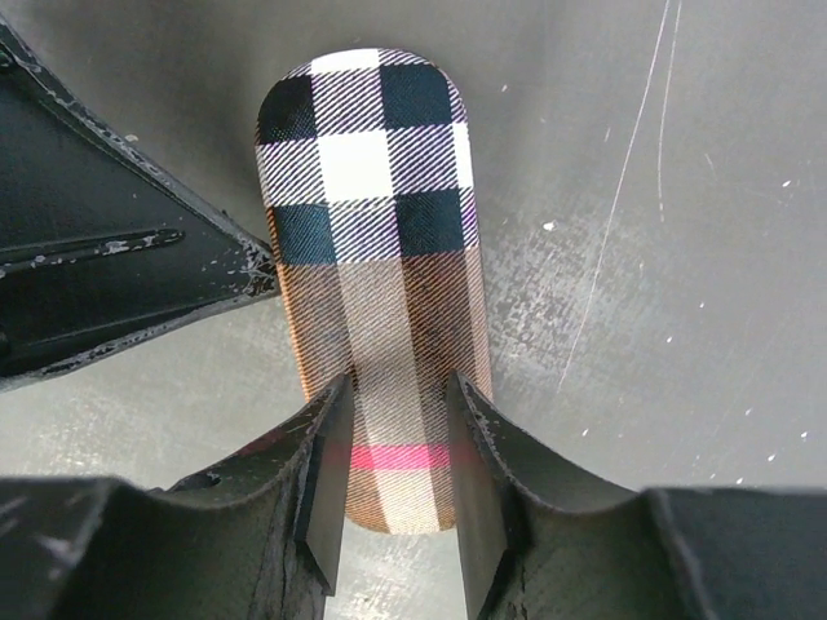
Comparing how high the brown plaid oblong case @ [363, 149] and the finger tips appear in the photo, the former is higher.
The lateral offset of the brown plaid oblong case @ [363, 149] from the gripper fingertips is 0.01m to the left.
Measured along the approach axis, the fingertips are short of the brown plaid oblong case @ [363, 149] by 0.04m.
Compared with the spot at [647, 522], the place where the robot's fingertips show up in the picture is higher.
